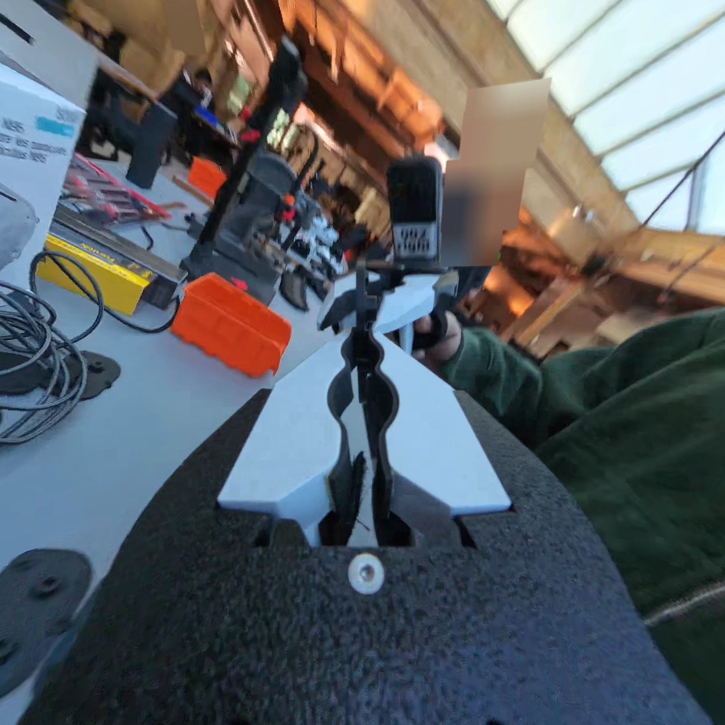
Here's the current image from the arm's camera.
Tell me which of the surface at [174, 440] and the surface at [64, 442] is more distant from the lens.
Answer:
the surface at [174, 440]
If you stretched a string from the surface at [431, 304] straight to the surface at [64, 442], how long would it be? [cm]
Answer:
32 cm
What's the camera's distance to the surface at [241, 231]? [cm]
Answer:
78 cm
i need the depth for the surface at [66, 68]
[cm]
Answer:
25 cm
